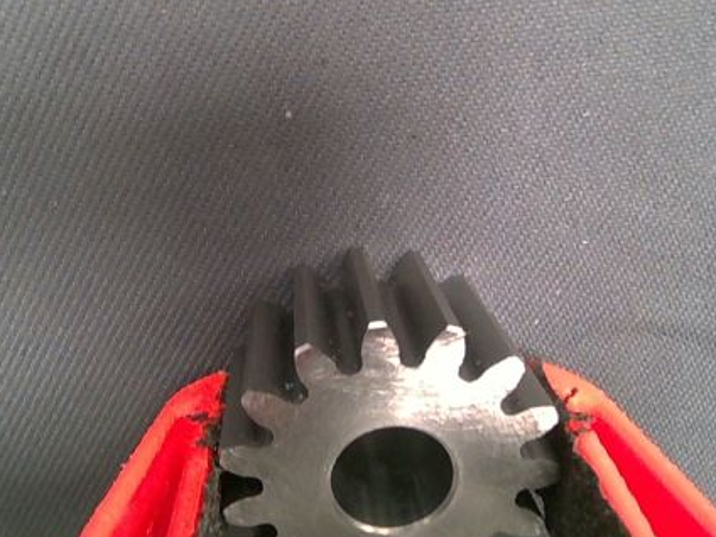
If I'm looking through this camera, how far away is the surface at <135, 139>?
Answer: 85 millimetres
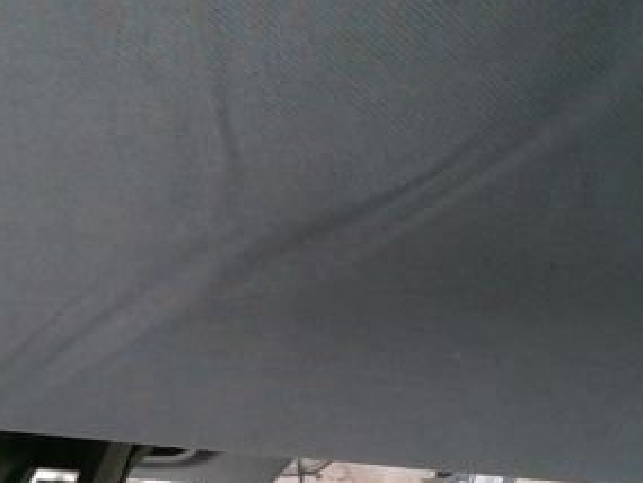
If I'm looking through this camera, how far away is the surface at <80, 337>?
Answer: 220 millimetres
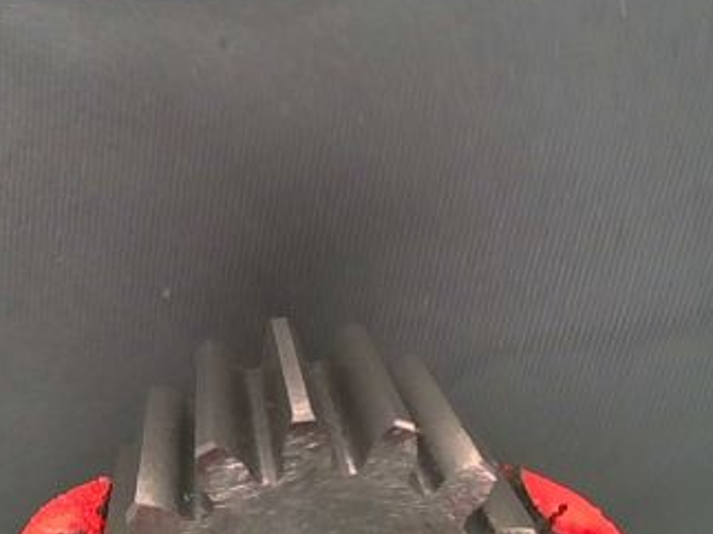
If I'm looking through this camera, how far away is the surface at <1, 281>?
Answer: 151 millimetres
